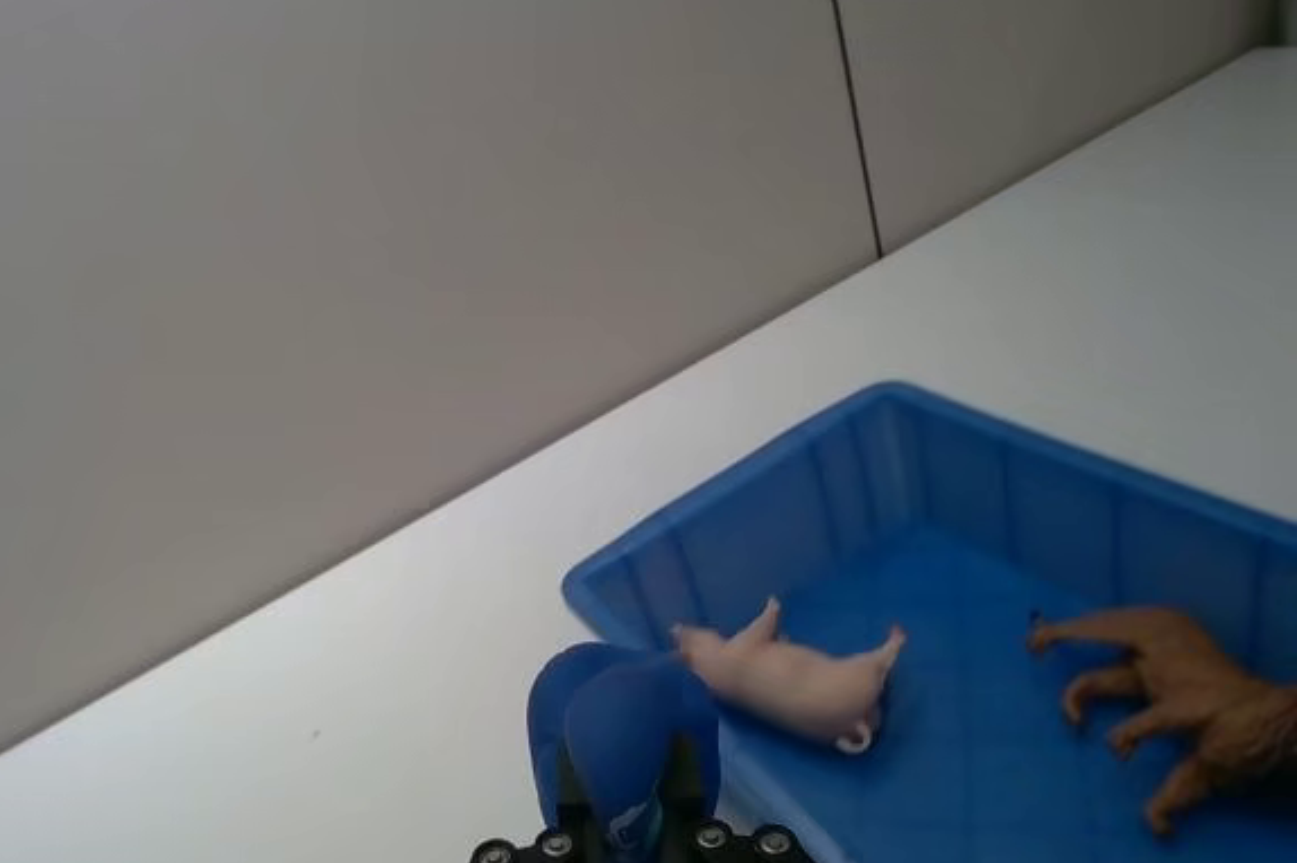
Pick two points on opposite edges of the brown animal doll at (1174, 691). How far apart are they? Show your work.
True span ≈ 6.3 cm
Endpoints: (1129, 609), (1228, 787)
Span in pixels = √((1228 − 1129)² + (787 − 609)²) = 204 px
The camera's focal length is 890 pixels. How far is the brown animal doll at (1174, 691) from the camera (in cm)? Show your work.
Distance from the camera = focal length × true span ÷ span in pixels = 890 × 6.3 ÷ 204 = 27.5 cm
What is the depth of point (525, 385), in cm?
59.3
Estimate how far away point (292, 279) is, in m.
0.506
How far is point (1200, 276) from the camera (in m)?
0.524
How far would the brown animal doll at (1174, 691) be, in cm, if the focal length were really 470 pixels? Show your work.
Distance from the camera = focal length × true span ÷ span in pixels = 470 × 6.3 ÷ 204 = 14.5 cm
